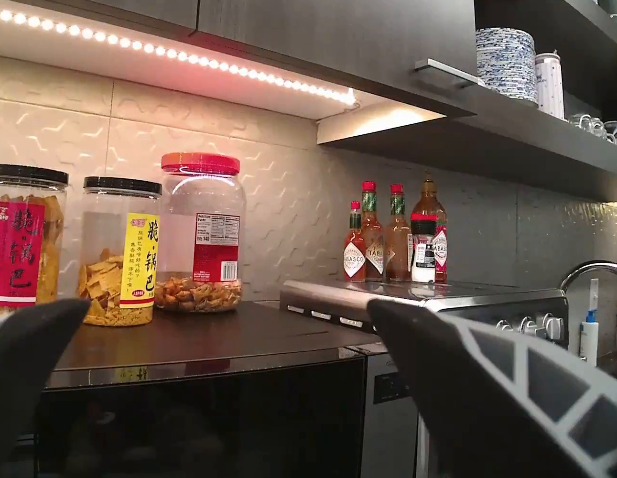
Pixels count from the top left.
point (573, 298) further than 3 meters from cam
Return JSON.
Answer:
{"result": false}
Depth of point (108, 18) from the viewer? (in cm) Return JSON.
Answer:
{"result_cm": 37.9}
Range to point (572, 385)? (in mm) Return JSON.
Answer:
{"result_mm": 79}
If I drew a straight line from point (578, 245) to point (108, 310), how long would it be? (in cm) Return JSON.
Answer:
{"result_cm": 174.9}
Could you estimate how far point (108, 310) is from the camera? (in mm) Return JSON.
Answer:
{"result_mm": 502}
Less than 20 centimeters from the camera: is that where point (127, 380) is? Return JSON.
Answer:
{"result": false}
